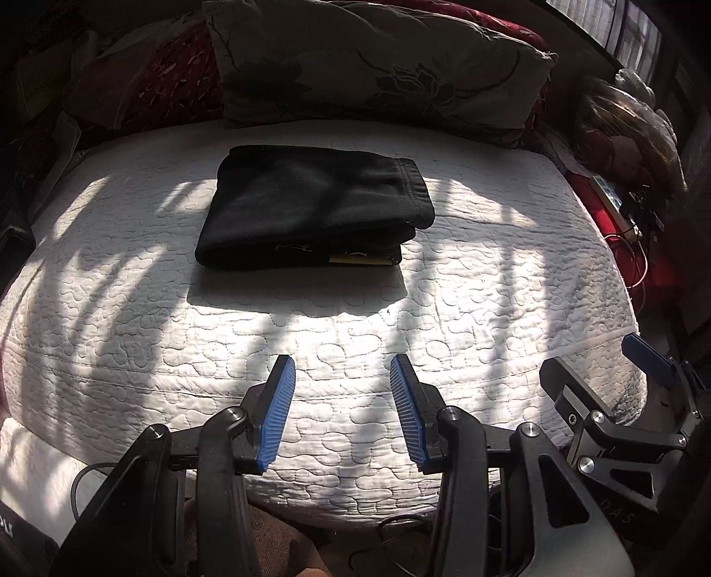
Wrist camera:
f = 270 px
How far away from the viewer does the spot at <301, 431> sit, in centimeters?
20.2 centimeters
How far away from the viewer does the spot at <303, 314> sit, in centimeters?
24.7 centimeters
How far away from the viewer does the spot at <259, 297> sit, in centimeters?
25.0 centimeters
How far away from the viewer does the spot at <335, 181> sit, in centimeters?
27.2 centimeters
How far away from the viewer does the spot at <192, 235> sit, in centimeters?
27.6 centimeters
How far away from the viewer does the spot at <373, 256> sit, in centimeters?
26.1 centimeters
